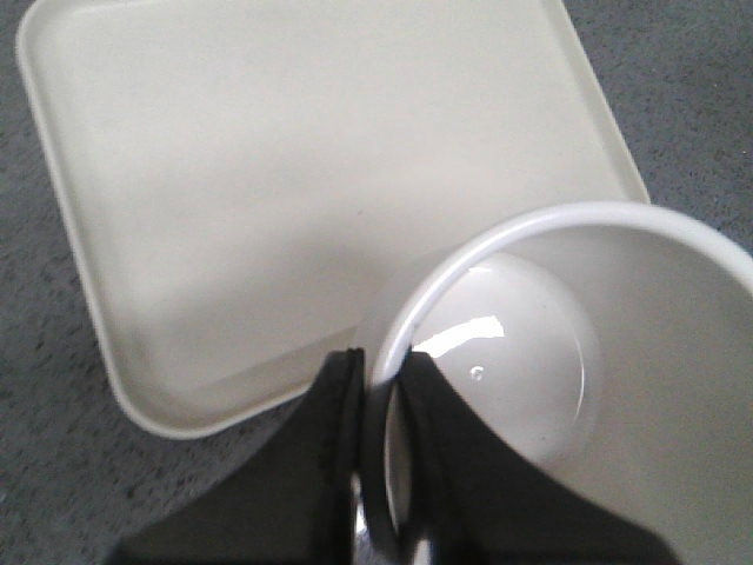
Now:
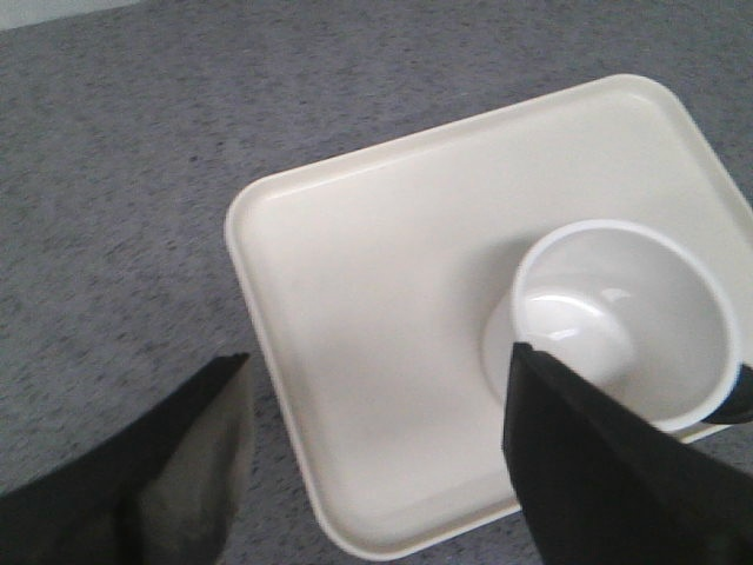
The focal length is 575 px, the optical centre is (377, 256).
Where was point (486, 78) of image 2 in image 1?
out of view
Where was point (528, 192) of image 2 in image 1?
[376, 42]
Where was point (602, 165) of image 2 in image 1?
[452, 22]
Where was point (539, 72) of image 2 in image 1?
out of view
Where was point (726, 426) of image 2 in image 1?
hidden
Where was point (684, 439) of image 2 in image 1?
hidden
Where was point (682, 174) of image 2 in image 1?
[527, 41]
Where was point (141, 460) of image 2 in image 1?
on the gripper
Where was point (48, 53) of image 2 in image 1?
out of view
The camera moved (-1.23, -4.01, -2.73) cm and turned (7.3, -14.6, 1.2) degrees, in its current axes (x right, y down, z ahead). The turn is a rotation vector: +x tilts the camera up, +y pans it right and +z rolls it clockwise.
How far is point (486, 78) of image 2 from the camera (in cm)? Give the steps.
Same point in image 1: out of view, so can't triangulate
Estimated depth ≈ 39.4 cm
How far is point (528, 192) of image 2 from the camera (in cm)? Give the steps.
Same point in image 1: (376, 42)
Lens distortion: small
Corrected for the turn = (376, 42) rotated by (-7.3, 14.6, -1.2) degrees = (519, 116)
Parallax in y = 116 - 192 = -76 px
Pixels from centre = 116 - 256 = -140 px
Depth = (focal length · move down - pixels from centre · move ahead) / parallax = (575 · (-4.01) - (-140) · (-2.73)) / (-76) = (-2305.75 - 382.2) / (-76) = -2687.95 / (-76) = 35.4 cm
